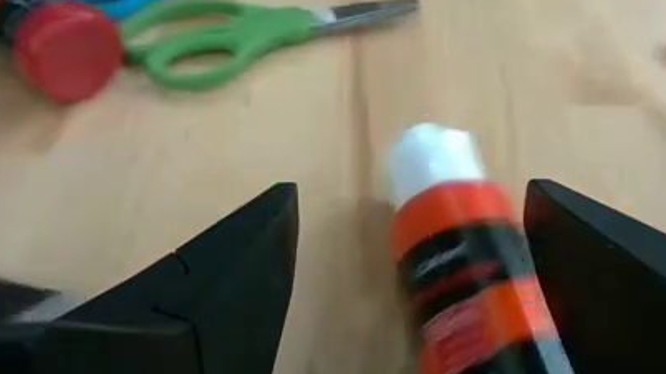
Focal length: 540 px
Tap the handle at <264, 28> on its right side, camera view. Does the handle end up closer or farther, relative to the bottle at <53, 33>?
closer
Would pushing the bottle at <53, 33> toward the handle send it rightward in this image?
yes
